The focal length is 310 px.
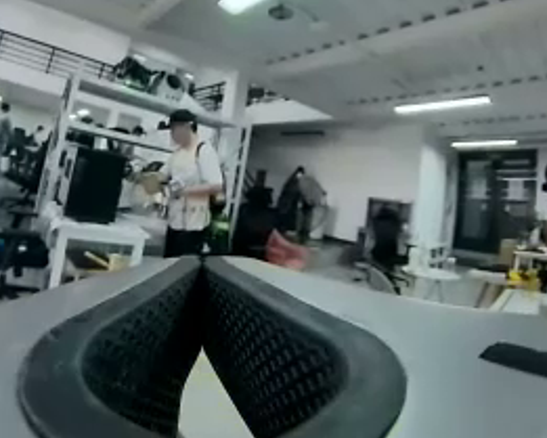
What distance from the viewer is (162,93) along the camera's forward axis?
2878 millimetres

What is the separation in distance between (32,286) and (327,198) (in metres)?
5.160

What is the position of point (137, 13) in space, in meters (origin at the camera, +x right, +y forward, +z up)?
(-1.386, 2.615, 2.114)

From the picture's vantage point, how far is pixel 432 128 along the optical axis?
5903 millimetres

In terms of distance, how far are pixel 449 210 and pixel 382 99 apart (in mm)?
3246

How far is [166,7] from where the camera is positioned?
2.301 meters

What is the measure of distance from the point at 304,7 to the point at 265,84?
1.905m

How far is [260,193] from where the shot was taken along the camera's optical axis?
341.1cm

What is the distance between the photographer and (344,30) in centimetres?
288.6

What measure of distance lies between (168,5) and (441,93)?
407.7 centimetres

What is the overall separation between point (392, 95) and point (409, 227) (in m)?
2.335

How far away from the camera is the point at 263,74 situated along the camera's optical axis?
399.7cm

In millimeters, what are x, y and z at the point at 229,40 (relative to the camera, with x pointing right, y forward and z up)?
(-450, 3285, 2056)

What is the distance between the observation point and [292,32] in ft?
9.891

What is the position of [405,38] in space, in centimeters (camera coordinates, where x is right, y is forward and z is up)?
(136.5, 272.8, 161.4)

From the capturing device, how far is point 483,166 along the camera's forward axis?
6.550 meters

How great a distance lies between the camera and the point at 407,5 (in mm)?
2340

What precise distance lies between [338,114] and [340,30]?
226.9cm
